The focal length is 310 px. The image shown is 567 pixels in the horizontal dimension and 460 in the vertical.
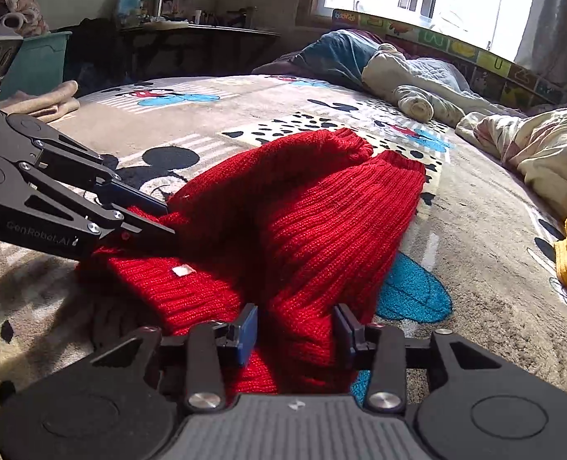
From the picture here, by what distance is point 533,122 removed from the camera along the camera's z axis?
0.545 meters

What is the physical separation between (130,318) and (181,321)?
42mm

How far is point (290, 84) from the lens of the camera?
3.192 ft

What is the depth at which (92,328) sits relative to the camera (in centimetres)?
14.5

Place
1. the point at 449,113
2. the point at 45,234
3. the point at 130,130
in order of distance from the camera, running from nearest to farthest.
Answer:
the point at 45,234, the point at 130,130, the point at 449,113

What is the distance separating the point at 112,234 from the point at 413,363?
0.517 ft

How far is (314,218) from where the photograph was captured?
19.2cm

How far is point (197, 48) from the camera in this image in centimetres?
193.3

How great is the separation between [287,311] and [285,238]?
0.050m

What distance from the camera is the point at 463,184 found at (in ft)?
1.408

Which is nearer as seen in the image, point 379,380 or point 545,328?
point 379,380

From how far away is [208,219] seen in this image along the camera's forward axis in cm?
19.4

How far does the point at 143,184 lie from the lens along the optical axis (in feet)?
0.910

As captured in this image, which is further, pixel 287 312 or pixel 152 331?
pixel 287 312

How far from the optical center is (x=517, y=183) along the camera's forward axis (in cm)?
54.1

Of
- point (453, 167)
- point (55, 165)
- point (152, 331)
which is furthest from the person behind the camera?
point (453, 167)

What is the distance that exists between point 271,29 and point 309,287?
211.3 cm

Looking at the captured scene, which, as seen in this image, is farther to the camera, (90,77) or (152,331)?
(90,77)

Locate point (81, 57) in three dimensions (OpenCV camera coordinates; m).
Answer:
(-0.876, -0.753, 0.954)

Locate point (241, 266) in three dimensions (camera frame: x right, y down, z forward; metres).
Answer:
(-0.025, 0.022, 0.185)

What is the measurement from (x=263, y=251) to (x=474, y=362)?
136mm

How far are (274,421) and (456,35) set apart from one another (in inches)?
71.83

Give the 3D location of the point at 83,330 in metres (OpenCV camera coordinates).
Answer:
(-0.116, 0.057, 0.142)
